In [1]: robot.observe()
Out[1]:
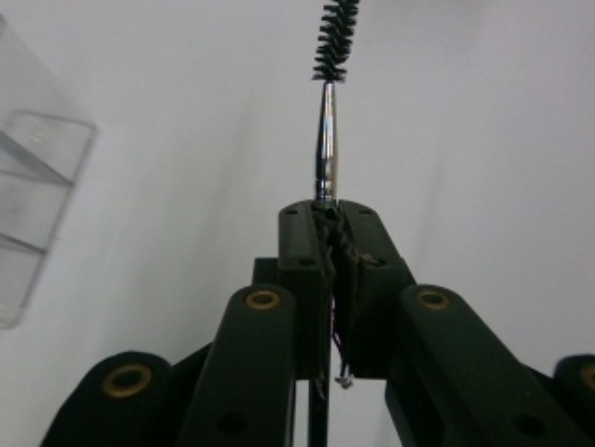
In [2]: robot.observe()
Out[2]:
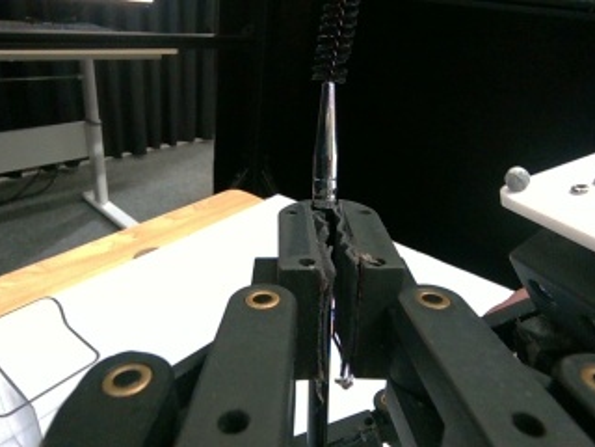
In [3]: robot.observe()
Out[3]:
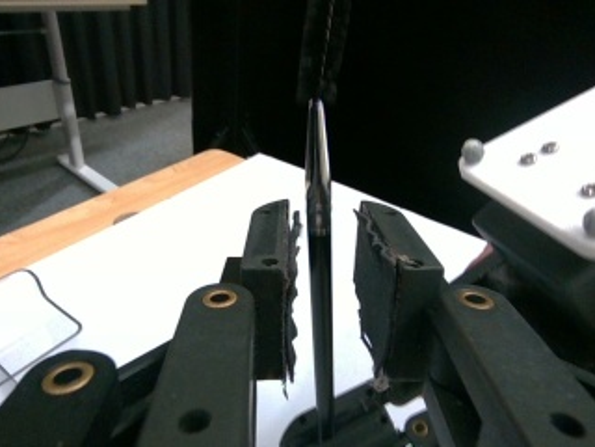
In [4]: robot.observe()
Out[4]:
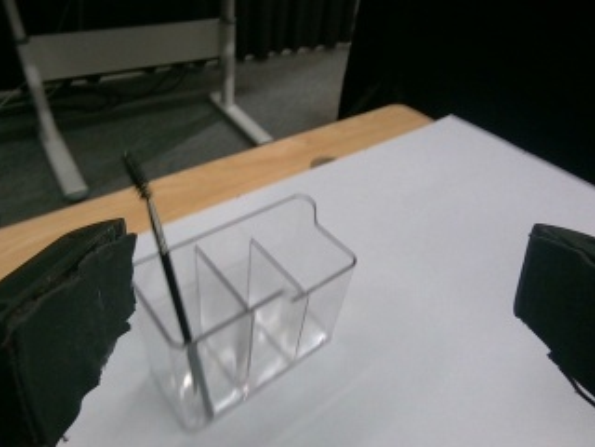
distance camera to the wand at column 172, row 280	207mm
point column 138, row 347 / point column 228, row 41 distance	1549mm
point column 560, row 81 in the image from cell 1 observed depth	249mm
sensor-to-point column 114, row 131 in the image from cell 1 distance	240mm
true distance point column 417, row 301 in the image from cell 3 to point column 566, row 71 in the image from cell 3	1029mm
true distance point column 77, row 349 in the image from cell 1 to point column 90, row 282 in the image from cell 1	35mm
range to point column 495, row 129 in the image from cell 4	1267mm
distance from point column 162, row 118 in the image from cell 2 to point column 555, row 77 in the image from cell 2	2035mm
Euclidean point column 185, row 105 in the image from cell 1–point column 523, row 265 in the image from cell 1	213mm
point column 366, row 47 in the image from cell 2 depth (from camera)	1202mm
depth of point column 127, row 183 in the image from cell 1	230mm
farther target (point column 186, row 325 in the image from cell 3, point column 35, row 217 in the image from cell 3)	point column 35, row 217 in the image from cell 3
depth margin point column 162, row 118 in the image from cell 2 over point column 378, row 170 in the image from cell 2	1095mm
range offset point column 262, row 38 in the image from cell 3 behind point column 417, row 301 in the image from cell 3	1349mm
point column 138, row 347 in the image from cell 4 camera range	285mm
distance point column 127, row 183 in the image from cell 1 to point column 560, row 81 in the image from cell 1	267mm
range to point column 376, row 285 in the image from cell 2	78mm
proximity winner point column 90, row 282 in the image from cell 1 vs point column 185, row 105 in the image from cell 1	point column 90, row 282 in the image from cell 1
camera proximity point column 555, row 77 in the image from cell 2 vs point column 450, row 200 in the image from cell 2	point column 555, row 77 in the image from cell 2
